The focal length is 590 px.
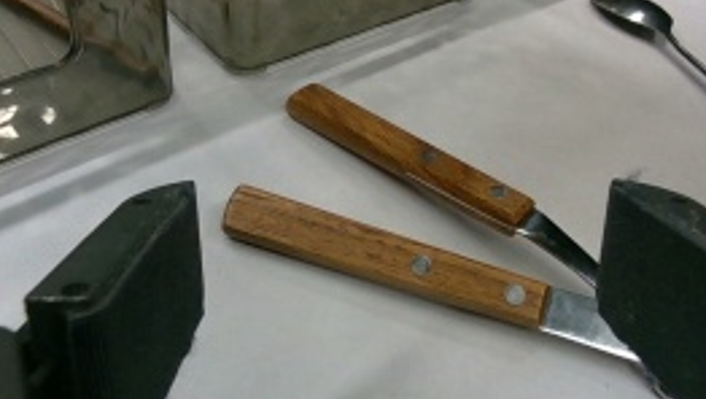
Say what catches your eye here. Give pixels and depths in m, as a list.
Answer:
- knife (386,257): 0.172 m
- fork (413,157): 0.196 m

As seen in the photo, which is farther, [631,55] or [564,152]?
[631,55]

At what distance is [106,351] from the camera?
0.065 meters

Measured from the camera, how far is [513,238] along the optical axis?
0.197 m

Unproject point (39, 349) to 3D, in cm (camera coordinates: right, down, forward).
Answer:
(-3.5, 1.7, 6.5)

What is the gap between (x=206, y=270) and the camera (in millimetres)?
174

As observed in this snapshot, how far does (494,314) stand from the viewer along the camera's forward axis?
0.551 feet

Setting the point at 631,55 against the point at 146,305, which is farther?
the point at 631,55

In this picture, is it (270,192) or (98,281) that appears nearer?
(98,281)

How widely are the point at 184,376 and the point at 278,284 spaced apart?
0.121 ft

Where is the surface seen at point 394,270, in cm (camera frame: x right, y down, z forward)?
(1.2, 2.1, 17.1)

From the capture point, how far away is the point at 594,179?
22.4cm

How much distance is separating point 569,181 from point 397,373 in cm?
10.8

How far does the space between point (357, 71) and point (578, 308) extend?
0.136 metres

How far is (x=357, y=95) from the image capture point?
0.241 m

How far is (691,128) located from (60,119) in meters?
0.254

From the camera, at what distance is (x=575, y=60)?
0.924 ft

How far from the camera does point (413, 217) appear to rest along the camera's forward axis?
7.82 inches
